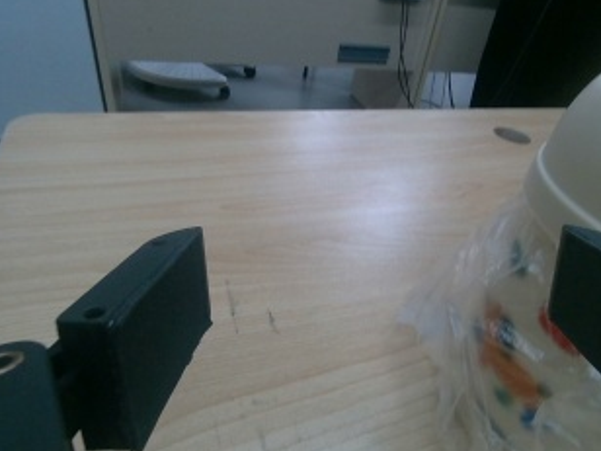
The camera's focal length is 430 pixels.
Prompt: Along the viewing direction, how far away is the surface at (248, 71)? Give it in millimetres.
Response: 2309

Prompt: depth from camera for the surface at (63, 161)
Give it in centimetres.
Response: 36.8

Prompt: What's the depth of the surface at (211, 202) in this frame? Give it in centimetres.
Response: 34.5

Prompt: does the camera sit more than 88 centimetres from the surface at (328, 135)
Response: No.

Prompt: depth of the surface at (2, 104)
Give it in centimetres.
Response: 132.3

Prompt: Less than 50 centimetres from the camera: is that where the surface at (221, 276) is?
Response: Yes.

